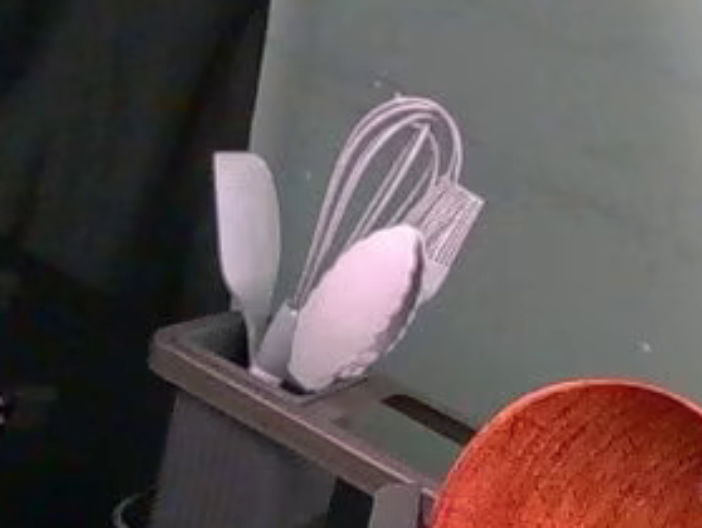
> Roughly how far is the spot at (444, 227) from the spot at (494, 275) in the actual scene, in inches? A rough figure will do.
23
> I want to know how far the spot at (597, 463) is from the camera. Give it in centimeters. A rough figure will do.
17
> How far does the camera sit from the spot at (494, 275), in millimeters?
964
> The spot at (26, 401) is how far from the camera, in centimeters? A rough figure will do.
48
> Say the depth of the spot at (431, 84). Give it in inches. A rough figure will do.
38
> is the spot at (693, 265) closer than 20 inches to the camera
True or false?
false
